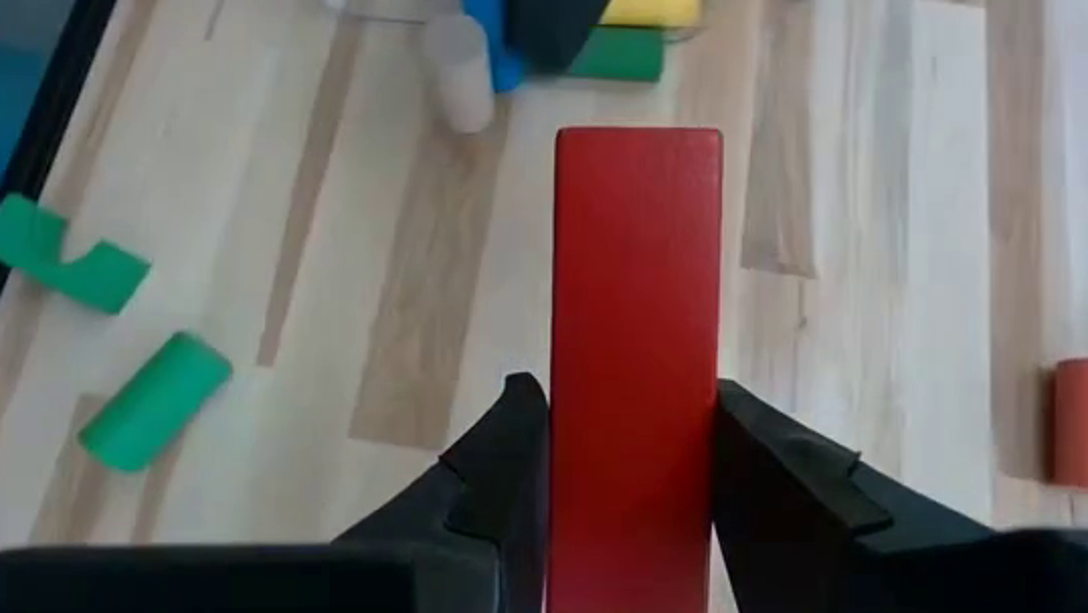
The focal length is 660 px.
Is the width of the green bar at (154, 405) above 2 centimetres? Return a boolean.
true
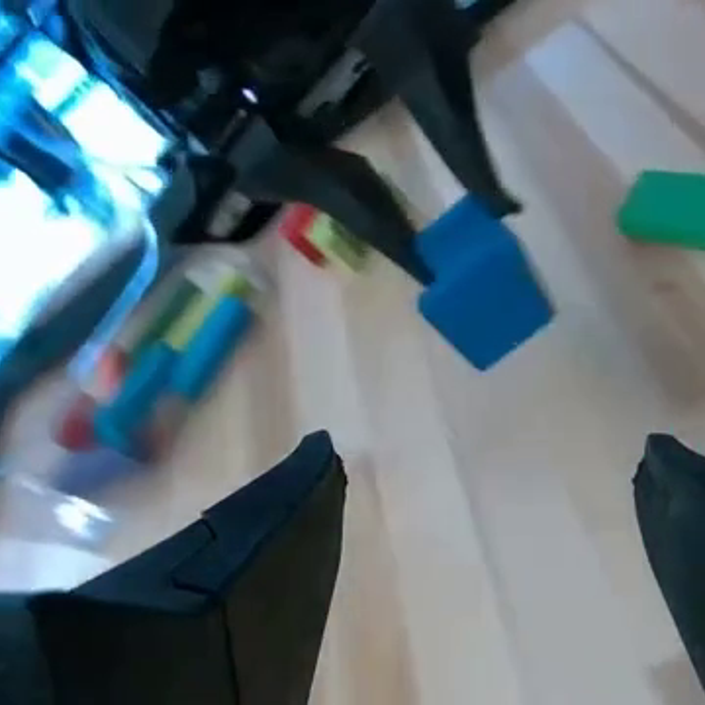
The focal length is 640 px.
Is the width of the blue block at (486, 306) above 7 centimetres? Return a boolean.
false
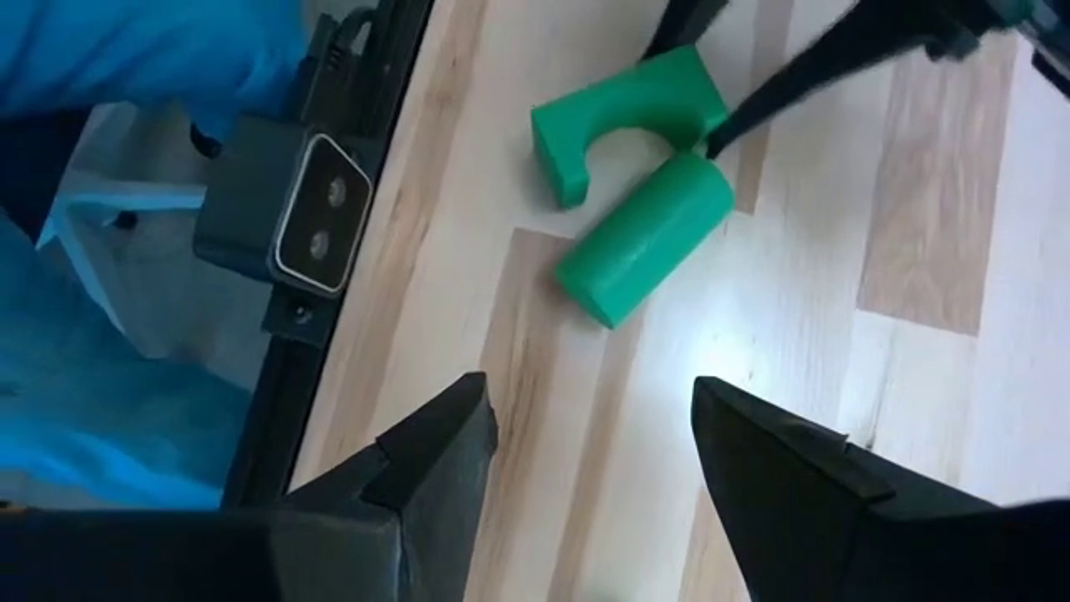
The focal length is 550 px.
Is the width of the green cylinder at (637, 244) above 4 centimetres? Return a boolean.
false
